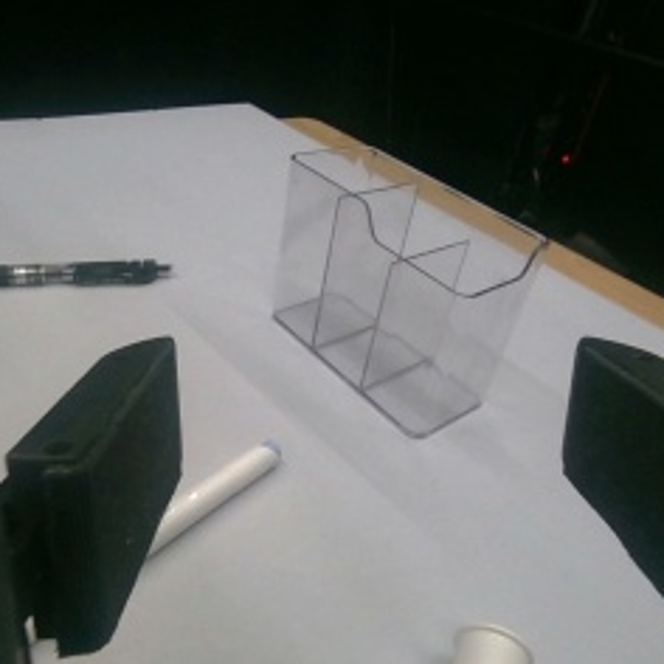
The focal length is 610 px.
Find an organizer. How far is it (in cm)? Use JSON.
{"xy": [412, 265], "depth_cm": 27.5}
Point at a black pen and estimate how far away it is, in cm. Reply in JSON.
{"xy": [125, 274], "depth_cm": 38.0}
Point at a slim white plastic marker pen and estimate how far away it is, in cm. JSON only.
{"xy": [192, 505], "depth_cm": 24.2}
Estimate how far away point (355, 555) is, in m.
0.248
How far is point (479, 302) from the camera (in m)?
0.269
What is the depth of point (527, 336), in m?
0.408
